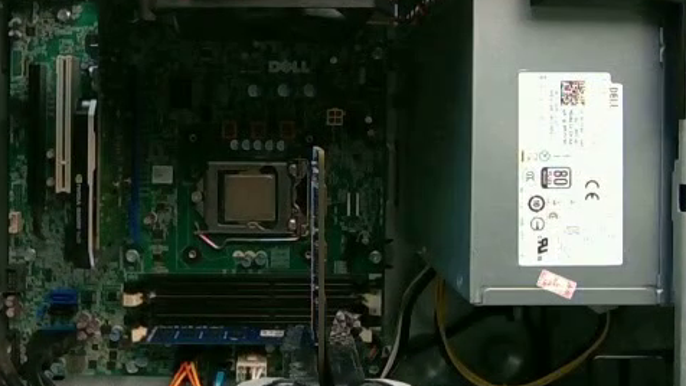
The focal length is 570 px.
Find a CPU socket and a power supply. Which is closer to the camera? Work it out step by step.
CPU socket: at (251, 199), depth ≈ 36.3 cm
Power supply: at (544, 162), depth ≈ 22.8 cm
Compare the depths: 22.8 < 36.3
Answer: power supply
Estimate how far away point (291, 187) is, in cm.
36.6
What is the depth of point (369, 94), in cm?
37.0
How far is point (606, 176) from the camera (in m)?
0.228
